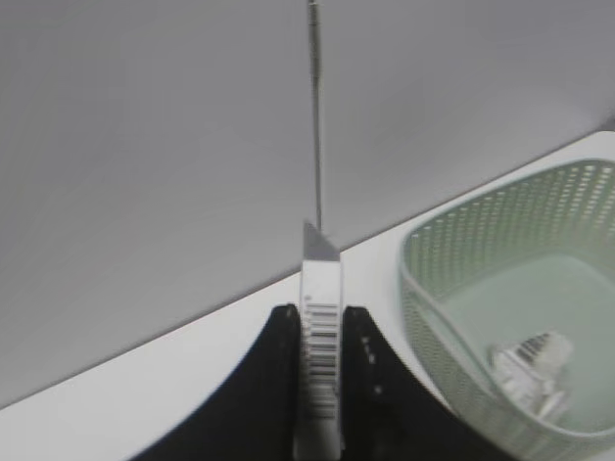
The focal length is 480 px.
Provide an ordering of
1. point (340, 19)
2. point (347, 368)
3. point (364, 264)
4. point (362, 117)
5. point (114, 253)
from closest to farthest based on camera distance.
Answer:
point (347, 368) < point (340, 19) < point (114, 253) < point (362, 117) < point (364, 264)

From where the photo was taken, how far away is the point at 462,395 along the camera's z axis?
28.4 centimetres

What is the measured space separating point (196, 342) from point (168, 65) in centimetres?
20.7

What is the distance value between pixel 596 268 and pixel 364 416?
1.249 ft

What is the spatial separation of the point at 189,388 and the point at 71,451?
0.08m

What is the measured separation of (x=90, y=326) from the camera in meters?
0.33

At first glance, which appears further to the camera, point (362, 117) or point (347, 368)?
point (362, 117)

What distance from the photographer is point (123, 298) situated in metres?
0.32

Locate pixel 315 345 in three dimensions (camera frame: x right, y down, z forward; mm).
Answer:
(2, 25, 105)

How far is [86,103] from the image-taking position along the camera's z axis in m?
0.23

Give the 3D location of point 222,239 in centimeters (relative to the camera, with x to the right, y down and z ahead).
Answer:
(-5.9, 0.6, 33.4)

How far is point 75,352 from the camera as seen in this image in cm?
33.4

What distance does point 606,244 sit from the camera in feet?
1.25

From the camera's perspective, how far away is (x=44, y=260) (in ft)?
0.89

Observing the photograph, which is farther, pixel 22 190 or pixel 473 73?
pixel 473 73

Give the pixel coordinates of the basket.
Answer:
[455, 320]

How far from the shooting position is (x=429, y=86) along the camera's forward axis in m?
0.34

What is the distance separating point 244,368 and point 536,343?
287 millimetres
